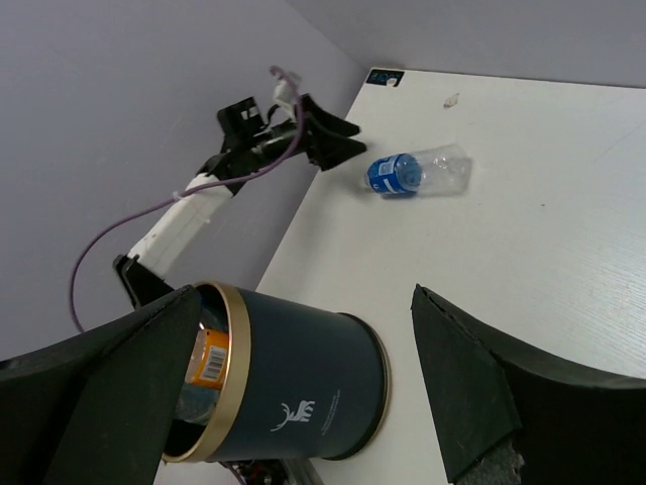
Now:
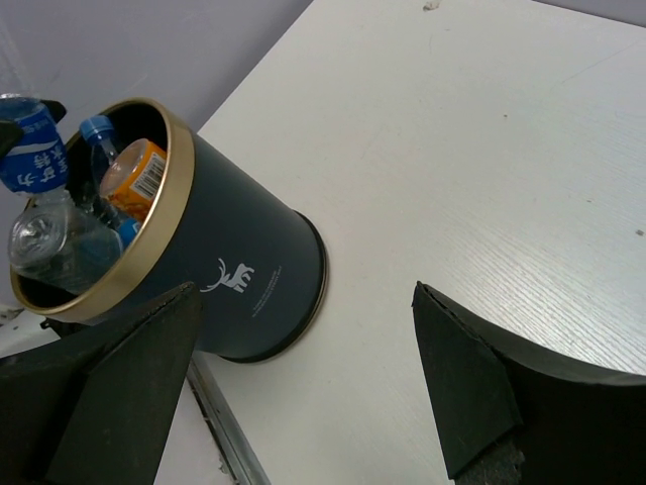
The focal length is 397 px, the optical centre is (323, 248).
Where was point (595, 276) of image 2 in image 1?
out of view
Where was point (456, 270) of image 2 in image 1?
hidden
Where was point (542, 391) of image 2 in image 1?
on the gripper
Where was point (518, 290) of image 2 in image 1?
hidden
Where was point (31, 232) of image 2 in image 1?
hidden
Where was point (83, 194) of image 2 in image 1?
hidden
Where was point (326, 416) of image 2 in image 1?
out of view
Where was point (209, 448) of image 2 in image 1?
out of view
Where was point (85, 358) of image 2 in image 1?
on the gripper
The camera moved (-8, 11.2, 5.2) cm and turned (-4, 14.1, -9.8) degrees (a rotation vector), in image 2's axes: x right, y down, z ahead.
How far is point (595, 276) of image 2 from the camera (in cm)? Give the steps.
In image 1: out of view, so can't triangulate
Estimated depth ≈ 39.3 cm
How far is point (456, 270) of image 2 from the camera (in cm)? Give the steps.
In image 1: hidden, so can't triangulate
Estimated depth ≈ 46.1 cm
